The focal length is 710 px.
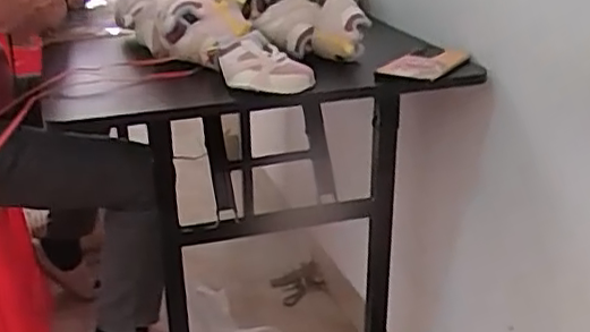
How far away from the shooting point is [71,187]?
132.4cm

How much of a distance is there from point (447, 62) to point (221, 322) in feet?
2.42

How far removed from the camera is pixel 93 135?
4.601 feet

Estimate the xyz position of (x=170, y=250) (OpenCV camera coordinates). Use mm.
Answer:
(-216, 148, 1225)

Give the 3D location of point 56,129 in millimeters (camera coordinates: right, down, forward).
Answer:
(-469, -71, 1384)

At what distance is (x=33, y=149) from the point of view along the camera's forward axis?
132.7 cm

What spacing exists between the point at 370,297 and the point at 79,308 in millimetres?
802

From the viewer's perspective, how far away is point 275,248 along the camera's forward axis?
1867mm

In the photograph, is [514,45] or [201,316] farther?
[201,316]

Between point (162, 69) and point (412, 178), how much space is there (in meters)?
0.47

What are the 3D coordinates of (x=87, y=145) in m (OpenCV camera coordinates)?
(-0.413, -0.041, 1.405)

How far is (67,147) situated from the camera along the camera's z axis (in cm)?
137.9

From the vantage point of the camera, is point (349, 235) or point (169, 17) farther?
point (349, 235)

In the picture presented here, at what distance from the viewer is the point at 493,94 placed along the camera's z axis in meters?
1.04

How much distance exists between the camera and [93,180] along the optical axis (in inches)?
52.69

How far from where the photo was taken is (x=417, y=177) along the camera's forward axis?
1.22 metres

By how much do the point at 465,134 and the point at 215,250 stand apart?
38.20 inches

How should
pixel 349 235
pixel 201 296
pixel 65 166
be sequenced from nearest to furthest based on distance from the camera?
pixel 65 166 < pixel 201 296 < pixel 349 235

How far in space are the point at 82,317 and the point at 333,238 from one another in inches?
26.37

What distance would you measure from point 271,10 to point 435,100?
285mm

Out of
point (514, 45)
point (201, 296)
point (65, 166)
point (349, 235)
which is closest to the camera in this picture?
point (514, 45)

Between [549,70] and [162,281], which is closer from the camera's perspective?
[549,70]

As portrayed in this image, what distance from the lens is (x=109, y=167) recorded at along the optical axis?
1.38m
